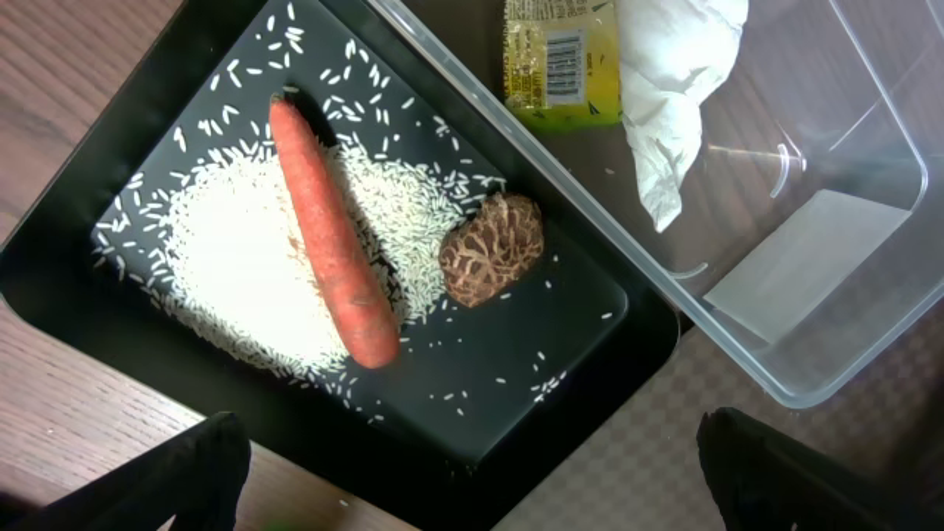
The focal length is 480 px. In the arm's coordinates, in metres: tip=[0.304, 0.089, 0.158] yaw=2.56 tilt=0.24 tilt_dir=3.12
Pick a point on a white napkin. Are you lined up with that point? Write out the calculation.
White napkin: pixel (680, 34)
Going straight down, the gripper lands at: (408, 228)
Error right in the image: about 0.123 m
Error up in the image: about 0.094 m
Image right, in the arm's axes = (cos(yaw), sin(yaw)) = (cos(2.56), sin(2.56)) = (-0.836, 0.549)
Image up, in the arm's axes = (-sin(yaw), cos(yaw)) = (-0.549, -0.836)
Move = error right * image right + error up * image up = 0.123 * (-0.836, 0.549) + 0.094 * (-0.549, -0.836) = (-0.154, -0.011) m
Goal = tip + move = (0.304, 0.089) + (-0.154, -0.011) = (0.150, 0.078) m
Distance to move = sqrt((-0.154)^2 + (-0.011)^2) = 0.154 m
Lined up (within 0.02 m)? 0.154 >= 0.02, so no
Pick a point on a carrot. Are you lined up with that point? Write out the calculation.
Carrot: pixel (356, 301)
Going straight down, the gripper lands at: (408, 228)
Error right in the image: about -0.028 m
Error up in the image: about -0.028 m
Image right, in the arm's axes = (cos(yaw), sin(yaw)) = (cos(2.56), sin(2.56)) = (-0.836, 0.549)
Image up, in the arm's axes = (-sin(yaw), cos(yaw)) = (-0.549, -0.836)
Move = error right * image right + error up * image up = -0.028 * (-0.836, 0.549) + (-0.028) * (-0.549, -0.836) = (0.039, 0.008) m
Goal = tip + move = (0.304, 0.089) + (0.039, 0.008) = (0.343, 0.097) m
Distance to move = sqrt(0.039^2 + 0.008^2) = 0.040 m
Lined up (within 0.02 m)? 0.040 >= 0.02, so no
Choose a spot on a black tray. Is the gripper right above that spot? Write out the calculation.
Black tray: pixel (444, 466)
Going straight down, the gripper lands at: (408, 228)
Error right in the image: about 0.018 m
Error up in the image: about -0.160 m
Image right, in the arm's axes = (cos(yaw), sin(yaw)) = (cos(2.56), sin(2.56)) = (-0.836, 0.549)
Image up, in the arm's axes = (-sin(yaw), cos(yaw)) = (-0.549, -0.836)
Move = error right * image right + error up * image up = 0.018 * (-0.836, 0.549) + (-0.160) * (-0.549, -0.836) = (0.073, 0.144) m
Goal = tip + move = (0.304, 0.089) + (0.073, 0.144) = (0.377, 0.233) m
Distance to move = sqrt(0.073^2 + 0.144^2) = 0.161 m
Lined up (within 0.02 m)? 0.161 >= 0.02, so no
